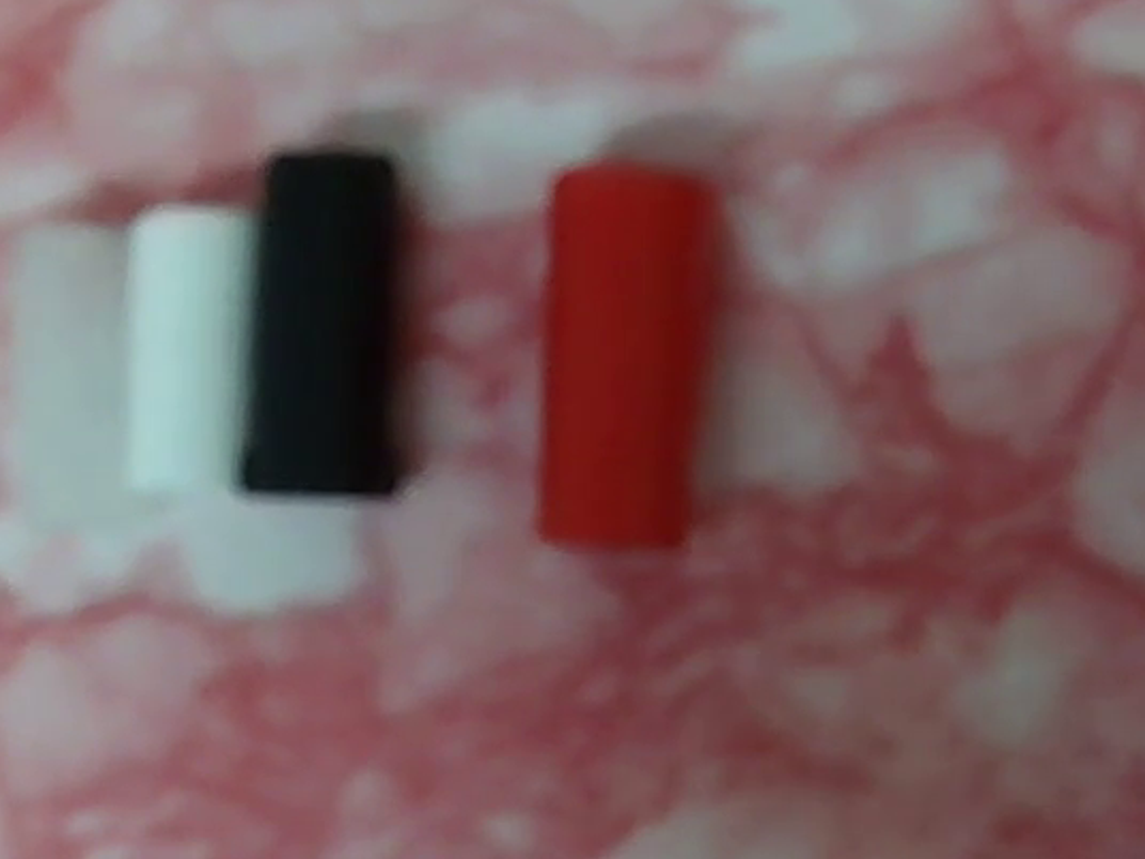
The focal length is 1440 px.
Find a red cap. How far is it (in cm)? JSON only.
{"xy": [633, 229], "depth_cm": 13.5}
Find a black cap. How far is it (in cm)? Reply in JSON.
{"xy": [321, 306], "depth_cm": 14.5}
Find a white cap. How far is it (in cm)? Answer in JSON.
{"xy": [189, 253], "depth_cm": 14.9}
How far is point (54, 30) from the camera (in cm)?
16.5
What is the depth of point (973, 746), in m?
0.14
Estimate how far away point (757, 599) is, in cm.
14.8
